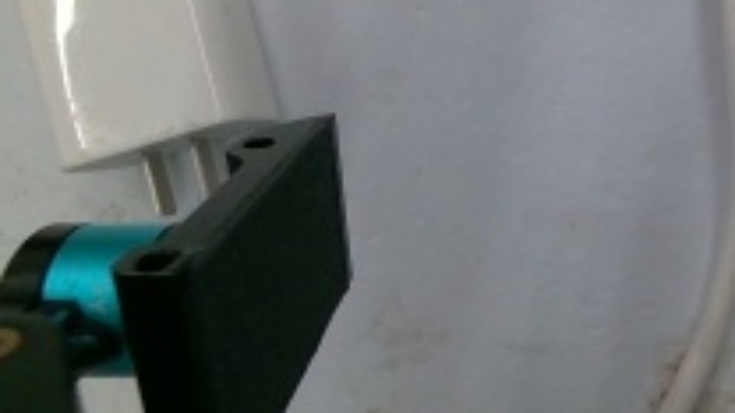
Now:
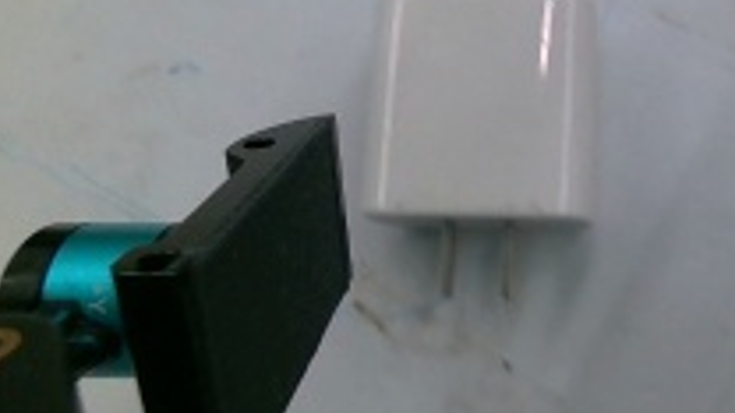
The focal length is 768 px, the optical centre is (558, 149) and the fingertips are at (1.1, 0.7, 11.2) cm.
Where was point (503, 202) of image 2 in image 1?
[168, 126]
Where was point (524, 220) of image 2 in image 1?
[199, 134]
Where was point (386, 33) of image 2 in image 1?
[19, 9]
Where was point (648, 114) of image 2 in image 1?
[304, 4]
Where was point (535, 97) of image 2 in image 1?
[175, 26]
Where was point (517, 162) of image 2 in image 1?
[176, 88]
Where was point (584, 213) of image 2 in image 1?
[245, 114]
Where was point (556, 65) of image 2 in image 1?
out of view
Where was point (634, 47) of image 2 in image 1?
out of view
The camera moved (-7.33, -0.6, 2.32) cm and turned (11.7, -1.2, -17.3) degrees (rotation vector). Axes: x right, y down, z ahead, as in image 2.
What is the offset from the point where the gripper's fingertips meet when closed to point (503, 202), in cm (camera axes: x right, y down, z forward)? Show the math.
In image 1: (168, 126)
Lens distortion: small
Corrected for the turn = (168, 126) rotated by (-11.7, 1.2, 17.3) degrees = (189, 169)
Parallax in x = 189 - 503 = -314 px
Pixels from centre = 189 - 558 = -369 px
Depth = (focal length * move right - pixels from centre * move ahead) / parallax = (768 * (-7.33) - (-369) * 2.32) / (-314) = (-5629.44 - (-856.08)) / (-314) = -4773.36 / (-314) = 15.2 cm
Right of the camera = (x - centre x) * depth / focal length = (503 - 558) * 15.2 / 768 = -1.1 cm
Down from the camera = (y - centre y) * depth / focal length = (202 - 149) * 15.2 / 768 = 1.0 cm
Offset = (right, down, depth) - fingertips = (-1.1, 1.0, 15.2) - (1.1, 0.7, 11.2) = (-2.2, 0.3, 4.0) cm
Between the fingers? no
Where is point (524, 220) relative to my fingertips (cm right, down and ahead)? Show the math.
In image 1: (199, 134)
Lens distortion: small
Corrected for the turn = (199, 134) rotated by (-11.7, 1.2, 17.3) degrees = (214, 185)
Parallax in x = 214 - 524 = -310 px
Pixels from centre = 214 - 558 = -344 px
Depth = (focal length * move right - pixels from centre * move ahead) / parallax = (768 * (-7.33) - (-344) * 2.32) / (-310) = (-5629.44 - (-798.08)) / (-310) = -4831.36 / (-310) = 15.6 cm
Right of the camera = (x - centre x) * depth / focal length = (524 - 558) * 15.6 / 768 = -0.7 cm
Down from the camera = (y - centre y) * depth / focal length = (220 - 149) * 15.6 / 768 = 1.4 cm
Offset = (right, down, depth) - fingertips = (-0.7, 1.4, 15.6) - (1.1, 0.7, 11.2) = (-1.8, 0.7, 4.4) cm
Between the fingers? no
